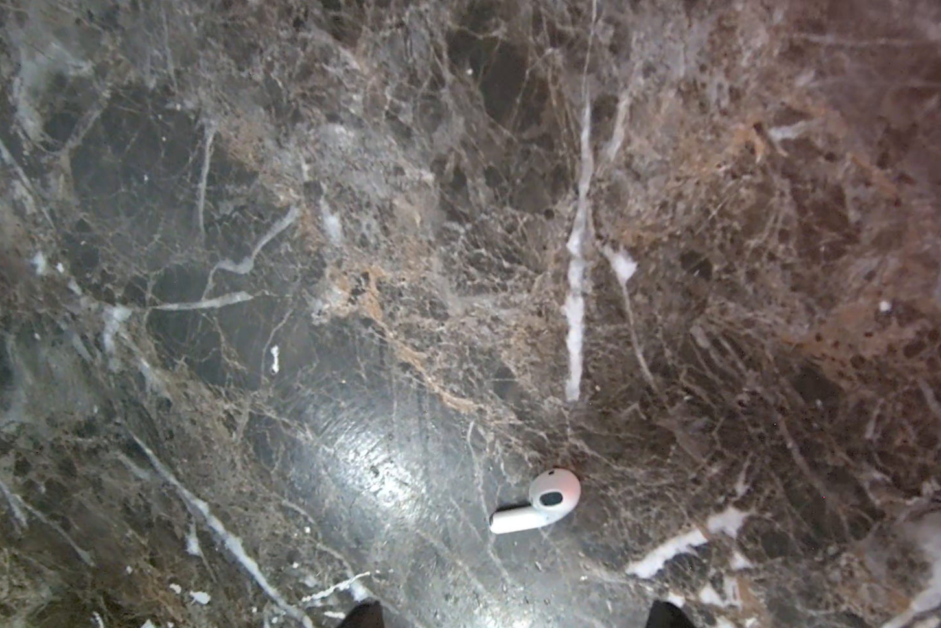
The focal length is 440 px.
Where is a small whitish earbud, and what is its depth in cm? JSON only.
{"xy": [557, 486], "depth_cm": 13.2}
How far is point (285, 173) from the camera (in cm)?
15.5
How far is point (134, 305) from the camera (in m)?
0.171
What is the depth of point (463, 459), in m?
0.149
